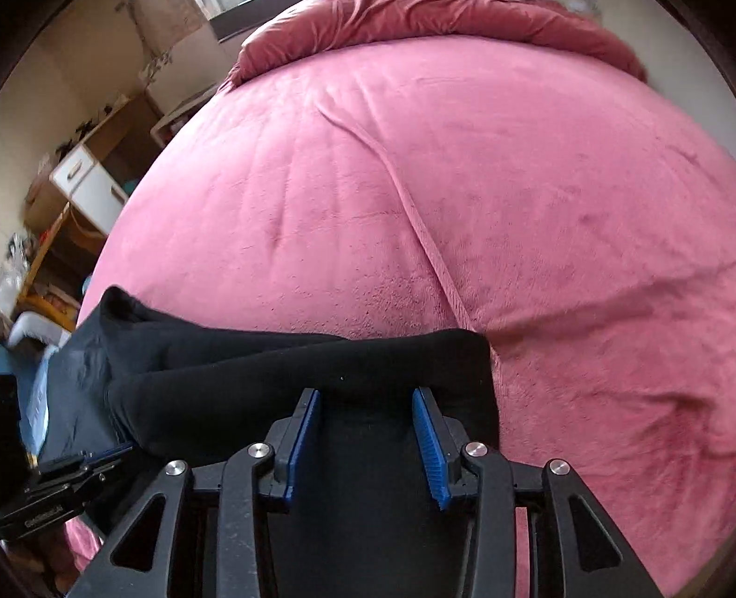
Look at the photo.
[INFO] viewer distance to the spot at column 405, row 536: 8.4 cm
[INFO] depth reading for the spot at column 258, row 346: 13.5 cm
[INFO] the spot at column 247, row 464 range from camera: 6.5 cm
